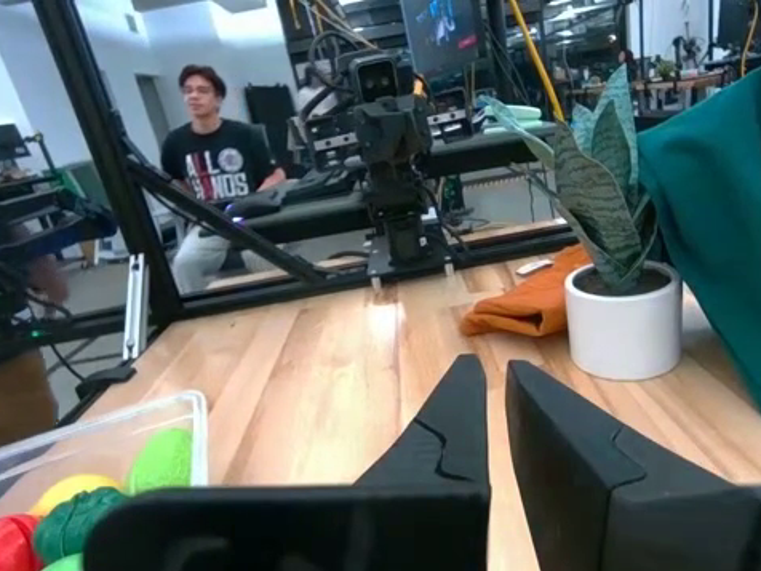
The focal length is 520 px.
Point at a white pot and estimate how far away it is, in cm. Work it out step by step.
Location: (622, 327)
Opposite edges: (568, 325), (680, 319)
Size in the image = √((680 − 568)² + (325 − 319)²) = 112 px
Real size ≈ 9.0 cm
Distance = focal length × real size ÷ size in the image = 520 × 9.0 ÷ 112 = 41.8 cm
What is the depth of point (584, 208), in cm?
39.6
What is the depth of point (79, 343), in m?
0.782
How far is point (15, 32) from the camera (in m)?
4.554
